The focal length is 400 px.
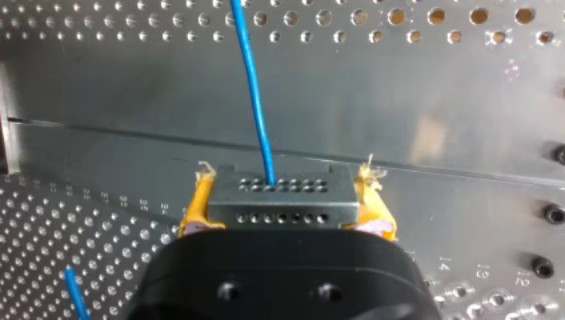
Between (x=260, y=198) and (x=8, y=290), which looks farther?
(x=8, y=290)

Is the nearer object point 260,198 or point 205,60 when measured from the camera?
point 260,198

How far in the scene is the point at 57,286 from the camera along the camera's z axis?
1.237 ft

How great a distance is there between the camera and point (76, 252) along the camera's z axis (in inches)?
14.03

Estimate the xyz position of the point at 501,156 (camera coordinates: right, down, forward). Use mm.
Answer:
(112, -7, 208)

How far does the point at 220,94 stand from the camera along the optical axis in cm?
26.4

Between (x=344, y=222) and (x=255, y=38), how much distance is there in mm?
167

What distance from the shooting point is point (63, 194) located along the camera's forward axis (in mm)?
346

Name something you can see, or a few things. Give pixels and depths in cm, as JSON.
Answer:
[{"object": "connector", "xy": [293, 190], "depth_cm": 11.7}]

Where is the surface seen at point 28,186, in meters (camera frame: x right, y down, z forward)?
(-0.229, 0.013, 0.361)

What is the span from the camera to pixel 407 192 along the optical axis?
23.1 cm

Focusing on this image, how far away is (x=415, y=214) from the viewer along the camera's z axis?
23.2 centimetres

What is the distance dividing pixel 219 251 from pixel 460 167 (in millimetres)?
174

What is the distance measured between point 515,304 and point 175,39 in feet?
0.855

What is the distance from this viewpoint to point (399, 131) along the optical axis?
0.738 feet

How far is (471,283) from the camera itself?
0.750 ft

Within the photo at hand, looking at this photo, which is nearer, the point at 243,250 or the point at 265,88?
the point at 243,250

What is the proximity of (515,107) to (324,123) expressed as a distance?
99 millimetres
